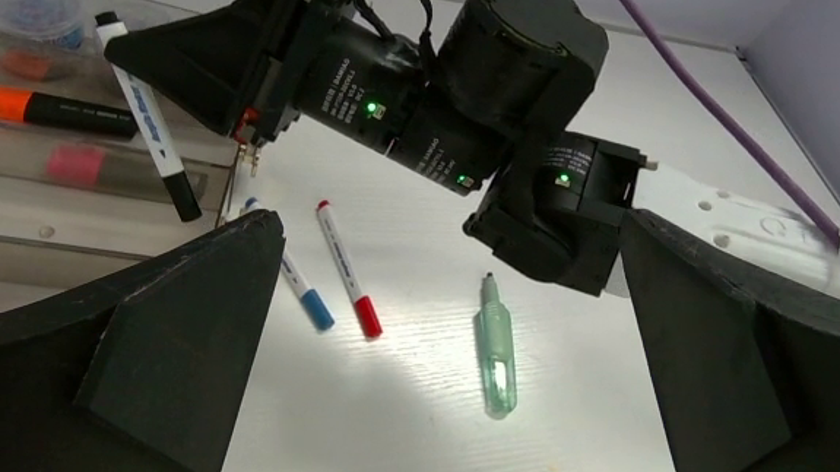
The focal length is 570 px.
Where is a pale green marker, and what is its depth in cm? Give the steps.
Position in the image: (494, 328)
Edge pixels: (490, 273), (500, 416)
Span in pixels = √((500 − 490)² + (416 − 273)²) = 143 px
True span ≈ 11.8 cm
Distance from the camera = focal length × true span ÷ span in pixels = 570 × 11.8 ÷ 143 = 47.0 cm
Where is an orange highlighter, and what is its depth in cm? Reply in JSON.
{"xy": [24, 105], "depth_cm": 41.9}
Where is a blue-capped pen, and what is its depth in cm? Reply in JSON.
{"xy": [307, 294], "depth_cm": 42.9}
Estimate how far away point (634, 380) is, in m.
0.500
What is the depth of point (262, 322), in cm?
13.9
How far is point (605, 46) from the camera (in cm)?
26.3
